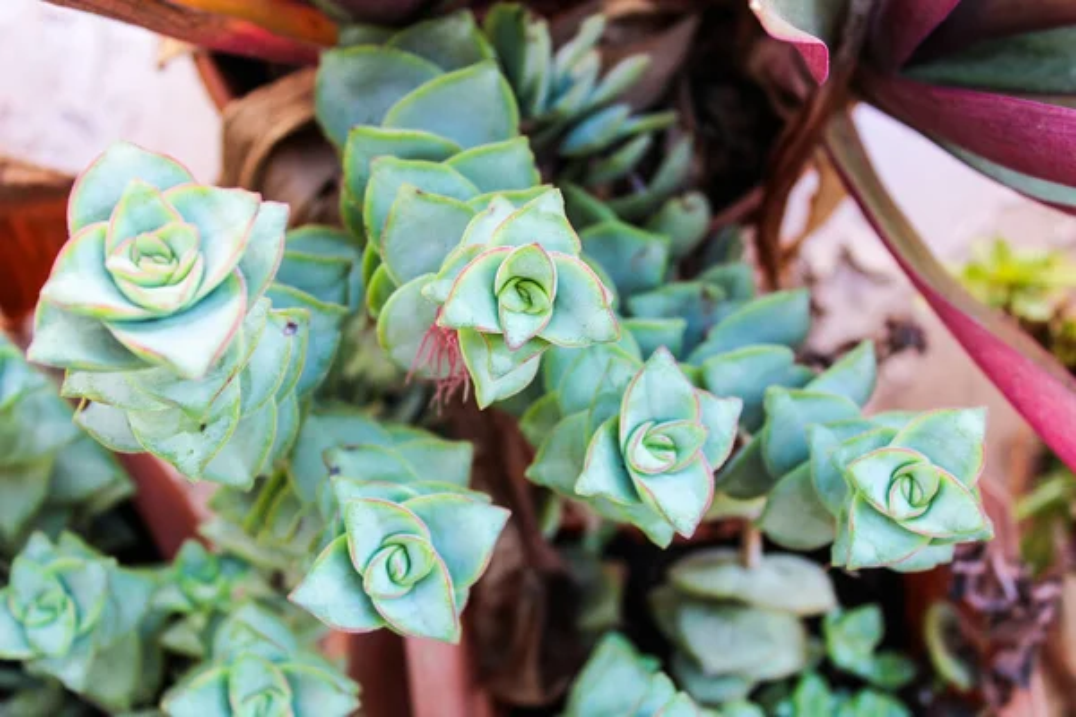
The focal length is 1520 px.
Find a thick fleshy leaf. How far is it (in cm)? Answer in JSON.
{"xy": [755, 581], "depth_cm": 31.6}
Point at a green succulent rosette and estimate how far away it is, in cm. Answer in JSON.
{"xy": [173, 319], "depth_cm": 19.5}
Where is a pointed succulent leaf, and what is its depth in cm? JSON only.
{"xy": [459, 106], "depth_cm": 25.6}
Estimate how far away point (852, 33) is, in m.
0.283
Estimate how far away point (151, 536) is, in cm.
34.5
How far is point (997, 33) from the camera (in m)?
0.285
